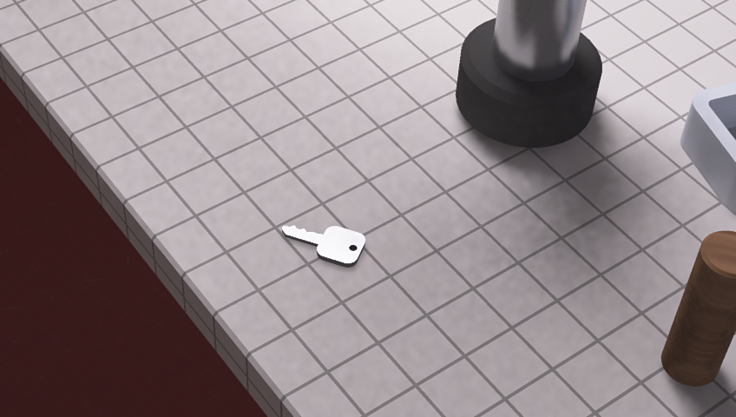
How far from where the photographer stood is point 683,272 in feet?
1.976

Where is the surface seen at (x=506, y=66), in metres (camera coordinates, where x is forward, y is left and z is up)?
(0.636, -0.069, 0.070)

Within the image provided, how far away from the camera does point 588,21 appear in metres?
0.724

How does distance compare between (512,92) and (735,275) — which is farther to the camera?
(512,92)

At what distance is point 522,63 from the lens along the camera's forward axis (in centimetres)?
62.9

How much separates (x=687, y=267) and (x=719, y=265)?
10.0cm

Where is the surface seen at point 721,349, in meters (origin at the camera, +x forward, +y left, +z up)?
(0.539, -0.149, -0.059)

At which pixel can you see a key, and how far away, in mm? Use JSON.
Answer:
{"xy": [331, 243], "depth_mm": 600}

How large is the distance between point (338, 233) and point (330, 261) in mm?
16

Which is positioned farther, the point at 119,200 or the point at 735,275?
the point at 119,200

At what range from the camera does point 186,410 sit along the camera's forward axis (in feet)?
5.196

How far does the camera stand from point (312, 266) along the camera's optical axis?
23.42 inches

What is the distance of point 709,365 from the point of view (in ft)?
1.791

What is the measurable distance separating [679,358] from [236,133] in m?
0.247

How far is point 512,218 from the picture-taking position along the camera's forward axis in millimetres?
620

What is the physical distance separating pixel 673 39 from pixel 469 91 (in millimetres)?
144

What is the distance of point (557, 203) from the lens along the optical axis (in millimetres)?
628
